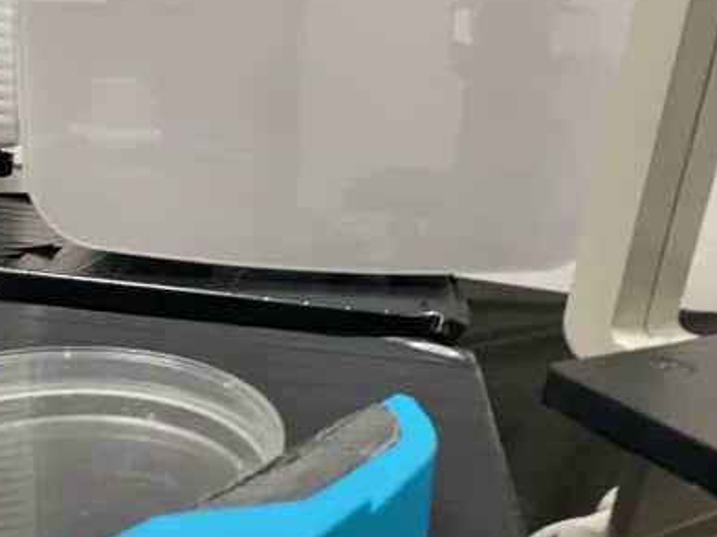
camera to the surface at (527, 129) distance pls ~34.9 cm
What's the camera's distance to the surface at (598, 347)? ~29.4 cm
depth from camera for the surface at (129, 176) ~33.6 cm
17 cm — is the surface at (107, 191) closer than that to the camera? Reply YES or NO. NO
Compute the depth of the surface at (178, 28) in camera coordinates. ~32.0 cm
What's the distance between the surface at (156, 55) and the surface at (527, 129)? ~15.2 cm
